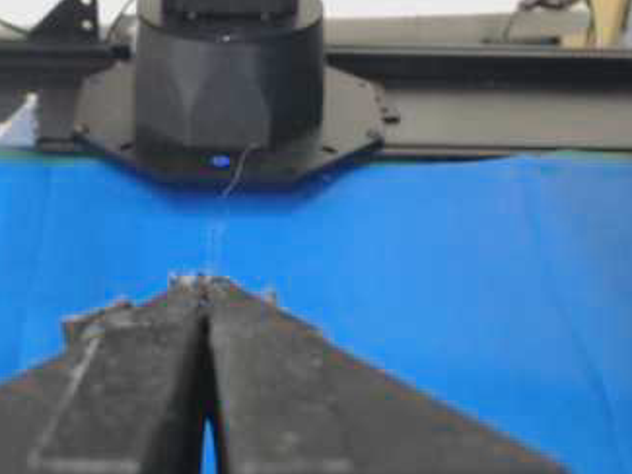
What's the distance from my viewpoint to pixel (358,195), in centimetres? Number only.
78.0
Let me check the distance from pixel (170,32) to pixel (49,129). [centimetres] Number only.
13.1
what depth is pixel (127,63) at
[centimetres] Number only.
91.2
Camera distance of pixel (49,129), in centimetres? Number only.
83.1
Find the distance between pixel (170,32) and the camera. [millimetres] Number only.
751
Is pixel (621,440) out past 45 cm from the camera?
yes
